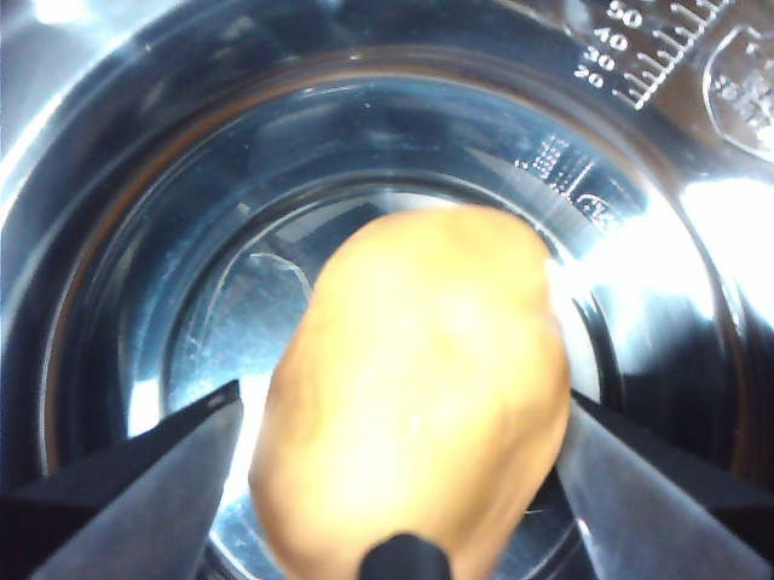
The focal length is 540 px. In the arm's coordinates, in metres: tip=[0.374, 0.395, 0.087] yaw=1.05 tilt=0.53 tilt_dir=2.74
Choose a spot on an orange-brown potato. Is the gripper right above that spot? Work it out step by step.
Orange-brown potato: pixel (417, 375)
Where the gripper would land: (396, 393)
Gap right in the picture ≈ 0.006 m
Gap up in the picture ≈ 0.005 m
Picture right, in the arm's axes = (cos(yaw), sin(yaw)) = (cos(1.05), sin(1.05)) = (0.498, 0.867)
Picture up, in the arm's axes = (-sin(yaw), cos(yaw)) = (-0.867, 0.498)
Move = gap right × picture right + gap up × picture up = 0.006 × (0.498, 0.867) + 0.005 × (-0.867, 0.498) = (-0.001, 0.008) m
Goal = tip + move = (0.374, 0.395) + (-0.001, 0.008) = (0.373, 0.403) m
Distance to move = √((-0.001)² + 0.008²) = 0.008 m
Lined up (within 0.02 m)? 0.008 < 0.02, so yes
